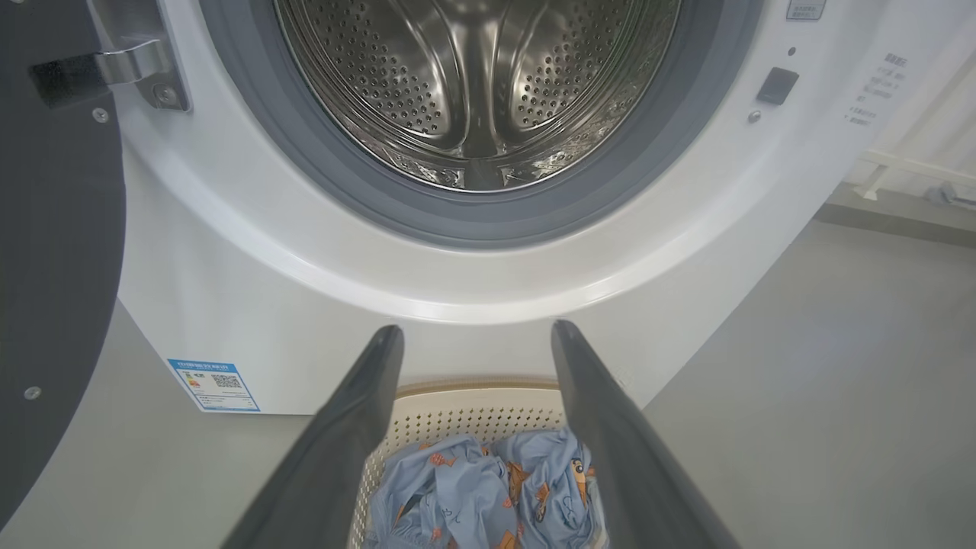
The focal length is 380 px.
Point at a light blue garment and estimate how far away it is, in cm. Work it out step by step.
Position in the image: (445, 481)
Opposite edges: (377, 490), (508, 492)
Apparent span = √((508 − 377)² + (492 − 490)²) = 131 px
Actual span ≈ 12.5 cm
Depth = focal length × actual span ÷ apparent span = 380 × 12.5 ÷ 131 = 36.3 cm
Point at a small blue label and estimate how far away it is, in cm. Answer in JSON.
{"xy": [211, 378], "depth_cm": 38.7}
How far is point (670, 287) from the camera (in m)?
0.35
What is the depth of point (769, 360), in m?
0.67
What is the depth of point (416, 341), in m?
0.37
